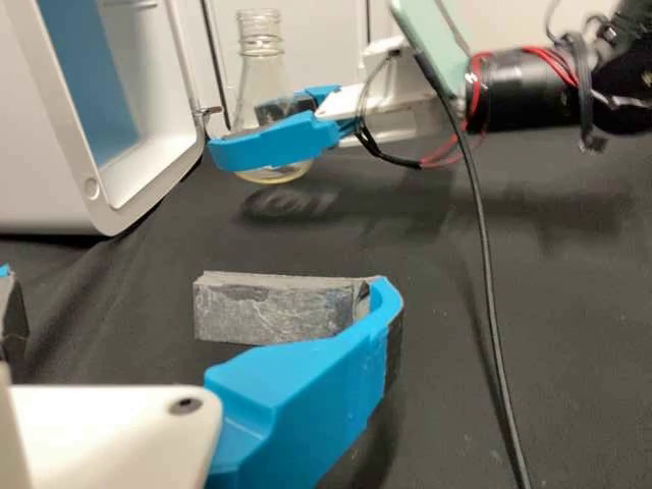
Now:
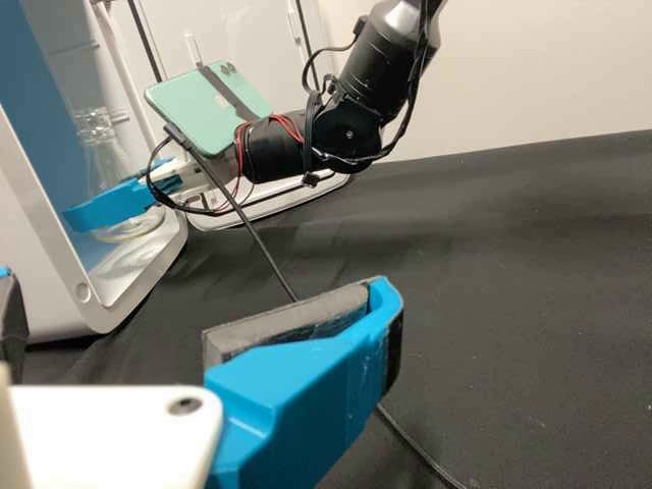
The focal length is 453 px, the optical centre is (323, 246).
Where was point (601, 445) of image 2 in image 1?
[640, 437]
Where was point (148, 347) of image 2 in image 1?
[155, 257]
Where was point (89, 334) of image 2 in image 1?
[93, 234]
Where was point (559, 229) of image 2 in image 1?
[611, 201]
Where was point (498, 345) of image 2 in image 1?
[534, 315]
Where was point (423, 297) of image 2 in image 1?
[454, 252]
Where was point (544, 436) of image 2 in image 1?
[578, 418]
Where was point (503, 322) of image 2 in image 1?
[541, 291]
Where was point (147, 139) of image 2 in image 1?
[174, 31]
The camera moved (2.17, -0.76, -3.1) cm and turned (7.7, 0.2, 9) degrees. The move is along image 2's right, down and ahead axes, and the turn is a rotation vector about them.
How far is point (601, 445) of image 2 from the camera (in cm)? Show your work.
Same point in image 1: (640, 437)
Lens distortion: too large to triangulate
Depth ≈ 24.1 cm
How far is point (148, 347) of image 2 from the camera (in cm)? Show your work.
Same point in image 1: (155, 257)
Lens distortion: small
With the camera's turn undone = (155, 257) rotated by (-7.7, -0.2, -9) degrees = (159, 345)
Disparity in x = 159 − 148 = 11 px
Pixels from centre = 159 − 323 = -164 px
Depth = (focal length × move right − pixels from centre × move ahead) / disparity = (453 × 2.17 − (-164) × (-3.1)) / 11 = (983.01 − 508.4) / 11 = 474.61 / 11 = 43.1 cm
